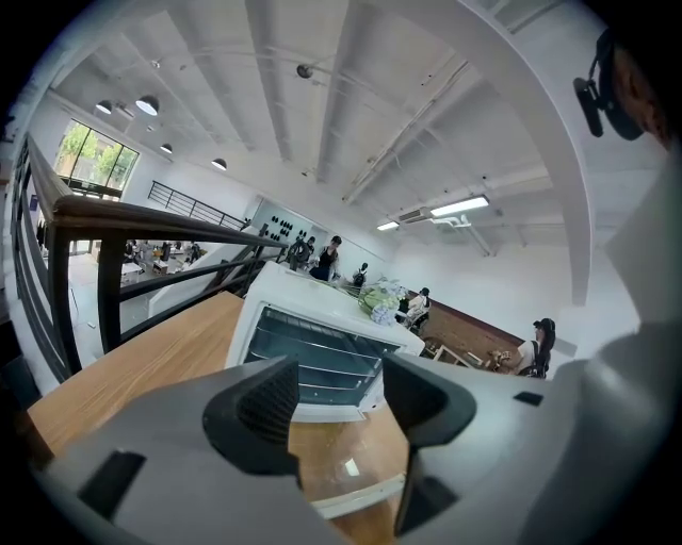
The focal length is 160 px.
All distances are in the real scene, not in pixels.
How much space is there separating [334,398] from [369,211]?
20.055ft

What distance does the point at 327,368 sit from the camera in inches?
12.44

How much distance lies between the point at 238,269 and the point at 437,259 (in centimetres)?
544.9

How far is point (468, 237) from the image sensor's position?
2.772 m

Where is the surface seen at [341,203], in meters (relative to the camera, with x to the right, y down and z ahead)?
(0.123, -2.586, 5.658)

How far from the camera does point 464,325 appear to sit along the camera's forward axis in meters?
2.697

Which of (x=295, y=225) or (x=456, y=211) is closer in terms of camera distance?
(x=456, y=211)

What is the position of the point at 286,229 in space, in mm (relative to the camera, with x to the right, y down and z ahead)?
(-2178, -1849, 6410)

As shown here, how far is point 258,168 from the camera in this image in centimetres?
488.8

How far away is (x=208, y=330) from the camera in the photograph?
403mm

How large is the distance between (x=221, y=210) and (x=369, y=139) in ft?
18.379

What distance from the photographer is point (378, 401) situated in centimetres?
35.7

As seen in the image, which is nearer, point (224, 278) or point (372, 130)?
point (372, 130)

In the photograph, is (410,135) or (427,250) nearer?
(410,135)

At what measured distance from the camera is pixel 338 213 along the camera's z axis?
5.736m

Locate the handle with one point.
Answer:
[357, 496]

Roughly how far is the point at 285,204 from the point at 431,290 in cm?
548.9

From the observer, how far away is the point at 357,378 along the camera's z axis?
36.3cm
